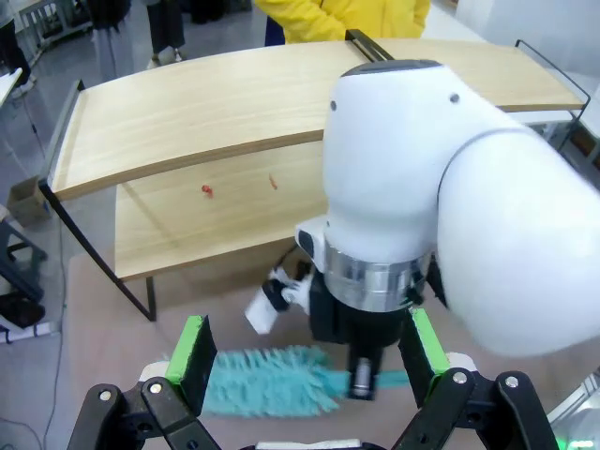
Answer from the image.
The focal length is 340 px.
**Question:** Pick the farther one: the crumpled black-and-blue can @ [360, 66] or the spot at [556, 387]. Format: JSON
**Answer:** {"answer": null}

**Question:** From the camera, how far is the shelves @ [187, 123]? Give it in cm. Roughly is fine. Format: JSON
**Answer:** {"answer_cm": 33}

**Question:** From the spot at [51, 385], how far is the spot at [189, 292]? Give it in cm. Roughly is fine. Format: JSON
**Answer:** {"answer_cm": 111}

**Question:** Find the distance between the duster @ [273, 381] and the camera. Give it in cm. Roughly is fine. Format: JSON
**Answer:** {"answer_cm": 40}

